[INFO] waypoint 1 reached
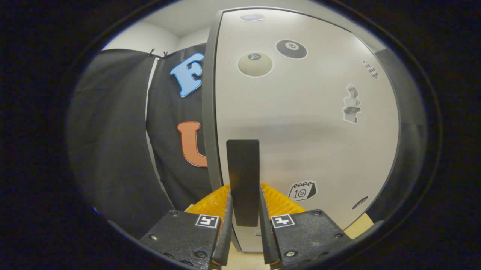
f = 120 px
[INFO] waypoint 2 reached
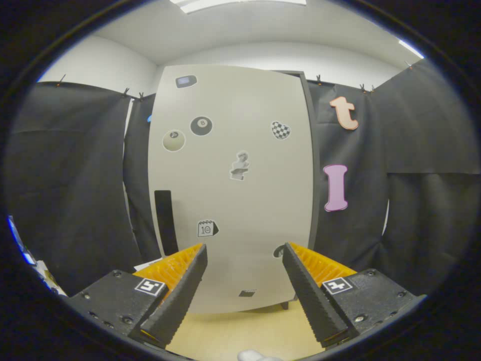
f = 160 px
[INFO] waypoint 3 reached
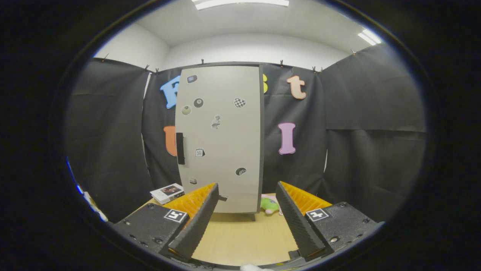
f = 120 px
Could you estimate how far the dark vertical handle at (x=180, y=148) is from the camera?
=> ~50.6 centimetres
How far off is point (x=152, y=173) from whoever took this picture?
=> ~97.3 centimetres
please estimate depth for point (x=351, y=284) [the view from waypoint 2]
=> ~6.1 centimetres
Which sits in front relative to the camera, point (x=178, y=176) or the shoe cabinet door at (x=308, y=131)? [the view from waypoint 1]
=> the shoe cabinet door at (x=308, y=131)
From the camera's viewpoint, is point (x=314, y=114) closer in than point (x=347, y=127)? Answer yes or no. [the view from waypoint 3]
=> no
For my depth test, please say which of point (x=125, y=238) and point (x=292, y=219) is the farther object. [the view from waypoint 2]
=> point (x=125, y=238)
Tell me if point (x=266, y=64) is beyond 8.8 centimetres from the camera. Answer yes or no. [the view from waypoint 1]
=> yes
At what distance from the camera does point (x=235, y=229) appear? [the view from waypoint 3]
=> ~47.8 centimetres
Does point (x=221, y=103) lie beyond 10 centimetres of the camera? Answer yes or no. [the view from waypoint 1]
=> yes
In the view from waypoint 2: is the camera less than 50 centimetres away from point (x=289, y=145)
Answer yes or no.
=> yes
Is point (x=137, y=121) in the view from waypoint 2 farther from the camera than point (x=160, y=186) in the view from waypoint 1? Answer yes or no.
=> yes
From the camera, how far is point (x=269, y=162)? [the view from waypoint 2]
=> ~33.9 centimetres
